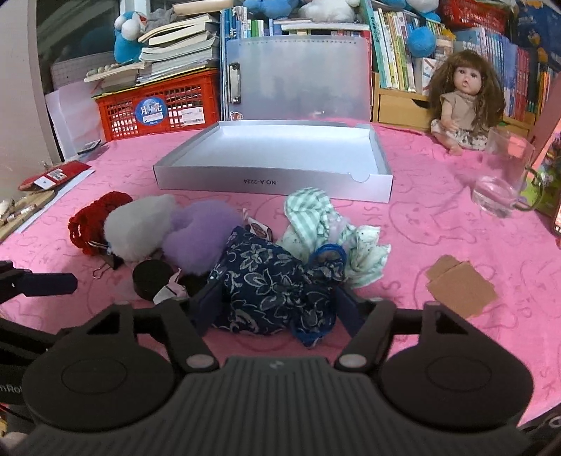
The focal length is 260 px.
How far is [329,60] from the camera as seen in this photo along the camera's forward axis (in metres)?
0.490

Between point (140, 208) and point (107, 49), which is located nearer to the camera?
point (140, 208)

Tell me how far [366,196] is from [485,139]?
0.425 m

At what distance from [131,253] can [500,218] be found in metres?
0.411

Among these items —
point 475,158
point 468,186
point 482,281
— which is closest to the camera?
point 482,281

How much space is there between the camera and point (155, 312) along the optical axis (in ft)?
0.267

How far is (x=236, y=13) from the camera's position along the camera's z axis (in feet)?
1.460

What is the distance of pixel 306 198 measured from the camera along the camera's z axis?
19.7 centimetres

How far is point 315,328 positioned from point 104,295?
0.593ft

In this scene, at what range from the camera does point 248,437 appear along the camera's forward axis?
0.034 metres

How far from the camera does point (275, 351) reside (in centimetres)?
14.8

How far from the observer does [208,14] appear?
0.436m

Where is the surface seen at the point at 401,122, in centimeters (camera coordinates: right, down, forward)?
(29.4, -24.0, 53.7)

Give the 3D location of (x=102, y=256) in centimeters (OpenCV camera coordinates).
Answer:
(-17.6, 3.2, 21.8)

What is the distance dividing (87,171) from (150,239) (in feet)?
1.325

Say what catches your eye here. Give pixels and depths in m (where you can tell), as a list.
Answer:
- clear clipboard case (298, 77)
- doll (459, 105): 0.413 m
- glass mug (501, 182)
- empty white box (274, 182): 0.296 m

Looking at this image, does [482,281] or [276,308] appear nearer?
[276,308]

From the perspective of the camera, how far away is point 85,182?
0.393 metres
